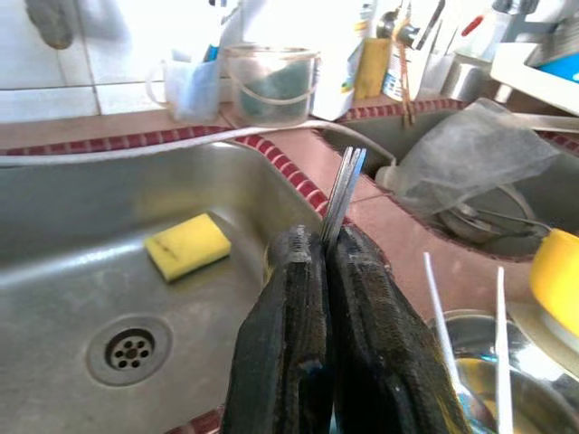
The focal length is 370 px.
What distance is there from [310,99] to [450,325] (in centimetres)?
37.3

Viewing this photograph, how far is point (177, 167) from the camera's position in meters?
0.45

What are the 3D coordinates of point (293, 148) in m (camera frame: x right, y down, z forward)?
(0.001, -0.080, 0.448)

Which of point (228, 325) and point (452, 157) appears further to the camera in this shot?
point (452, 157)

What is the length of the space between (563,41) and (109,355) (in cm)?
83.7

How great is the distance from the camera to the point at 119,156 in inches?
15.61

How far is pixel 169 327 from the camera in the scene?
0.41 metres

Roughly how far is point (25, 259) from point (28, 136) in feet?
0.47

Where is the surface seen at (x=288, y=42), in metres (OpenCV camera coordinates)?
(-0.006, -0.243, 0.512)

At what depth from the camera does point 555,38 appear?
64.3 centimetres

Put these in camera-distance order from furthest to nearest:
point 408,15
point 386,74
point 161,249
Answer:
1. point 386,74
2. point 408,15
3. point 161,249

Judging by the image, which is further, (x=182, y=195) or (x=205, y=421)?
(x=182, y=195)

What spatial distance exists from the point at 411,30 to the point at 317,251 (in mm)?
573

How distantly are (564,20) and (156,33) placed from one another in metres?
0.70

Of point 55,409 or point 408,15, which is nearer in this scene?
point 55,409

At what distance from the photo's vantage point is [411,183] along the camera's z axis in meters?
0.60

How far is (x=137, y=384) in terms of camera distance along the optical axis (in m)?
0.36

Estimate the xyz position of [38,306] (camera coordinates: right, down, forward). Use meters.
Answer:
(-0.288, 0.105, 0.409)

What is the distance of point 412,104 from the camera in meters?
0.63

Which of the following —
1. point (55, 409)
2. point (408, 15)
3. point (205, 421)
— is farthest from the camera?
point (408, 15)

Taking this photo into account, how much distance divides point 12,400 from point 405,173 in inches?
22.77

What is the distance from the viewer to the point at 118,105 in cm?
45.6

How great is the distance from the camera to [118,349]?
38.9 centimetres
